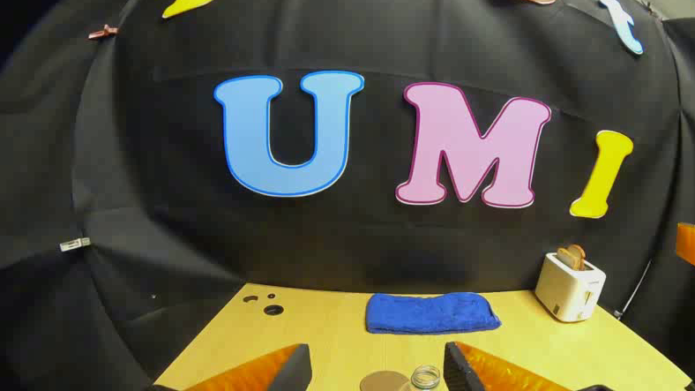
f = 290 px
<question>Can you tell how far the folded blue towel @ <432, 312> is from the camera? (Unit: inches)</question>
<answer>25.0 in</answer>
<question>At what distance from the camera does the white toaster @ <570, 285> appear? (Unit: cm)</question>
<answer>53.4 cm</answer>
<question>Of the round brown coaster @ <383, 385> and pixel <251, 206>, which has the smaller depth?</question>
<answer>the round brown coaster @ <383, 385></answer>
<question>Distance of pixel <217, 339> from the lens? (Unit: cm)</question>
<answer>53.4 cm</answer>
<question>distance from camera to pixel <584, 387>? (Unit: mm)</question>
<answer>281 mm</answer>
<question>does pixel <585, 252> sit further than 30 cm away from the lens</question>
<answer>yes</answer>
